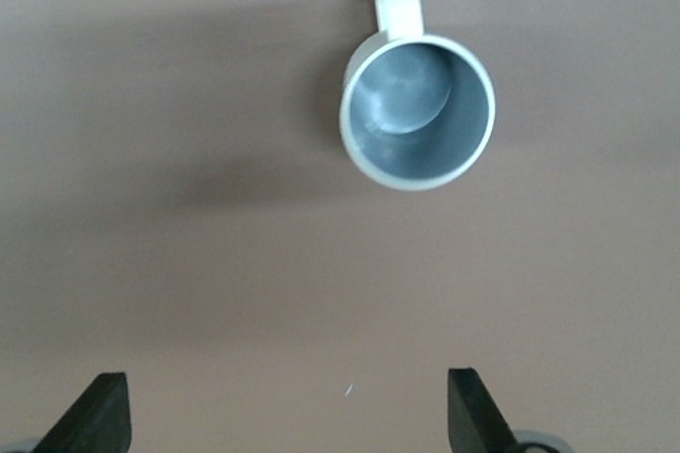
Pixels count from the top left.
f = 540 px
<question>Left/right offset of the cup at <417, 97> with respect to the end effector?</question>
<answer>7.7 centimetres right</answer>
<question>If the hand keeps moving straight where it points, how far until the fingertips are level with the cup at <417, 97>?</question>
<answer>22.9 centimetres</answer>
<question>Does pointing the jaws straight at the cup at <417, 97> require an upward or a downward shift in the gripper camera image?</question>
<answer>up</answer>
